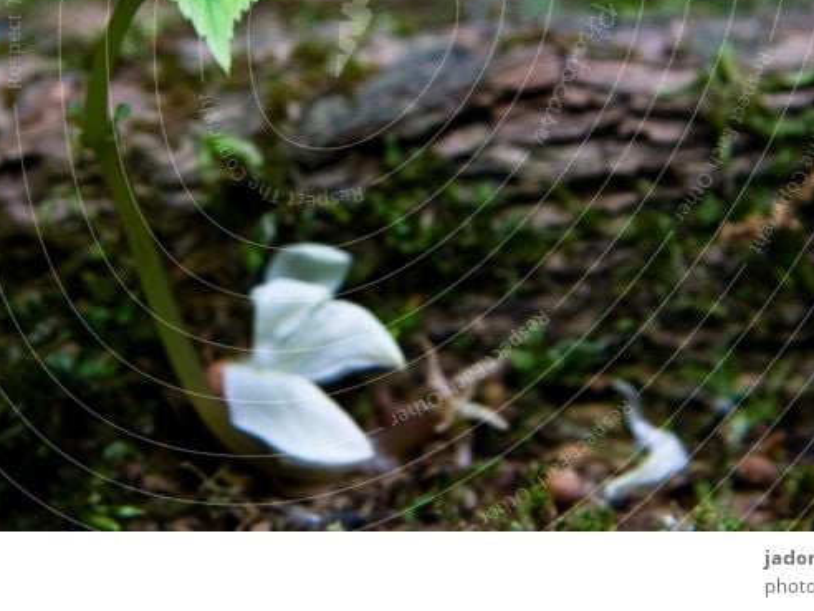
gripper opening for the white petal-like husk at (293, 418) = 0.7 cm
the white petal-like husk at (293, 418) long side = 1.6 cm
